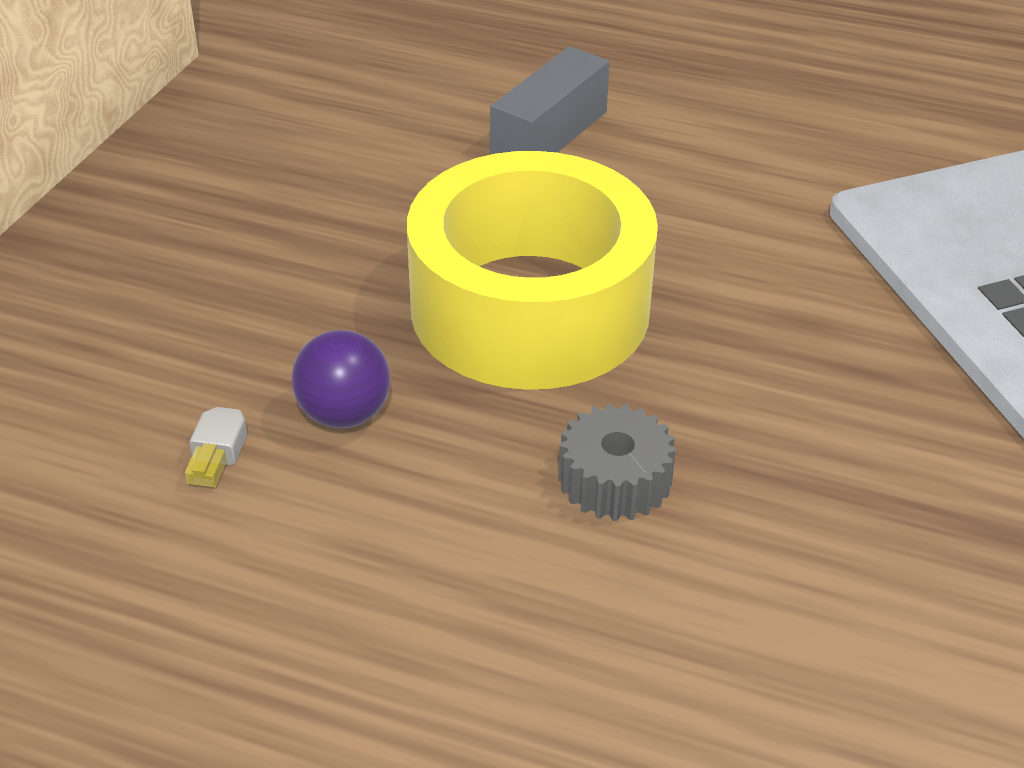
> Could you work out the distance between the spot at (193, 457) and the ball seen at (340, 379)? Reply in plain English.
It's about 6.6 cm.
> Checking: how far is the spot at (194, 49) from my camera right now? Reply in plain English.
The camera is 83.0 cm from the spot at (194, 49).
> Does the plug seen at (215, 445) sit beyond the 90 cm mark from the camera?
No
> Estimate the distance between the camera and the ball seen at (340, 379). Reply in plain English.
Looks like 59.5 cm.
